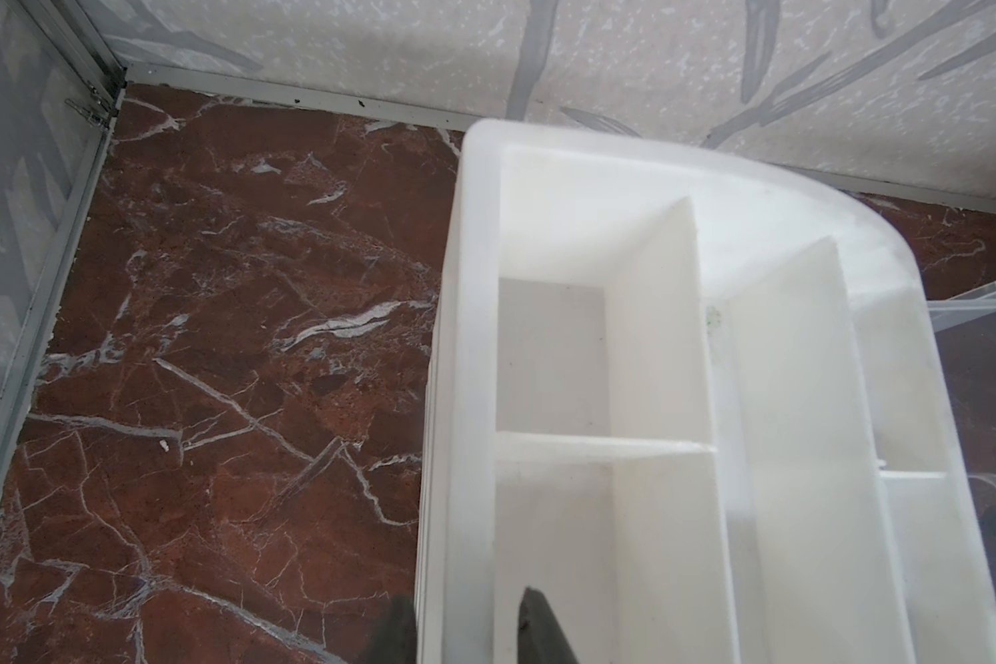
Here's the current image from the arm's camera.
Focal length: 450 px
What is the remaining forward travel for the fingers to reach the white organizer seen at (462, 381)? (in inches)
0.6 inches
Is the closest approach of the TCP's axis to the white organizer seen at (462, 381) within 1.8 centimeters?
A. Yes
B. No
B
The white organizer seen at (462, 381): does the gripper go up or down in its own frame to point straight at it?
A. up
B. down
A
